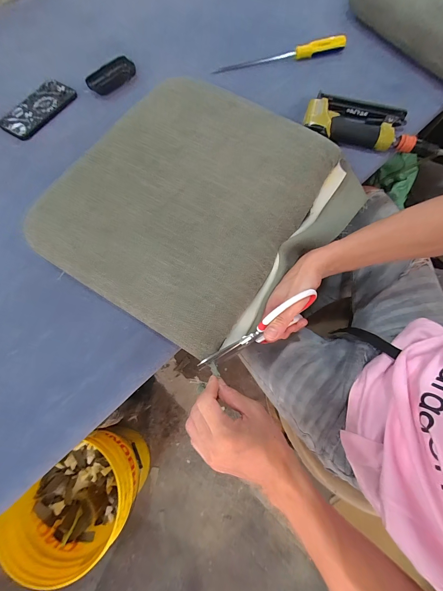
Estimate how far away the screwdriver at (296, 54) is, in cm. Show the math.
Opposite edges: (215, 74), (345, 35)
Actual size across the line of sight ≈ 31.6 cm
Size in pixels = √((345 - 215)² + (74 - 35)²) = 136 px
Focal length ≈ 260 px
Depth = focal length × actual size / size in pixels = 260 × 31.6 / 136 = 60.4 cm
